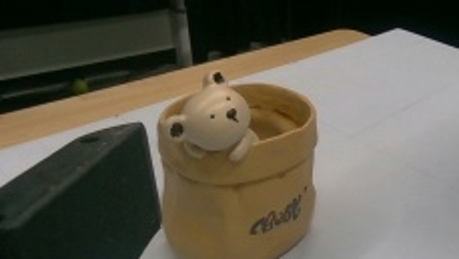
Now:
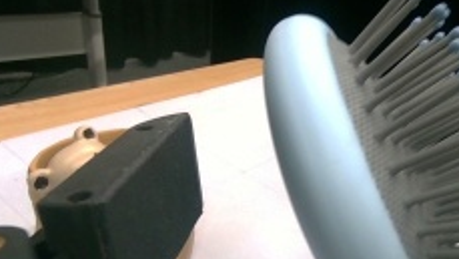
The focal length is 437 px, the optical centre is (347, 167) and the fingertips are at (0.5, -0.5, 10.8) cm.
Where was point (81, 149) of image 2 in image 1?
[212, 94]
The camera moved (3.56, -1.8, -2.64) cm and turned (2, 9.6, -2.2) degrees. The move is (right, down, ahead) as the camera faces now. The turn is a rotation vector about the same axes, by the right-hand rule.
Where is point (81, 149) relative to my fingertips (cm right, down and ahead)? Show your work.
Match in image 1: (212, 94)
Lens distortion: small
With the camera's turn undone = (212, 94) rotated by (-2, -9.6, 2.2) degrees = (131, 98)
Shift in y = 98 - 149 = -51 px
Pixels from centre = 98 - 167 = -69 px
Depth = (focal length * move down - pixels from centre * move ahead) / shift = (437 * (-1.8) - (-69) * (-2.64)) / (-51) = (-786.6 - 182.16) / (-51) = -968.76 / (-51) = 19.0 cm
Right of the camera = (x - centre x) * depth / focal length = (81 - 347) * 19.0 / 437 = -11.6 cm
Down from the camera = (y - centre y) * depth / focal length = (149 - 167) * 19.0 / 437 = -0.8 cm
Offset = (right, down, depth) - fingertips = (-11.6, -0.8, 19.0) - (0.5, -0.5, 10.8) = (-12.1, -0.3, 8.2) cm
Is that point where the fingertips would close? no
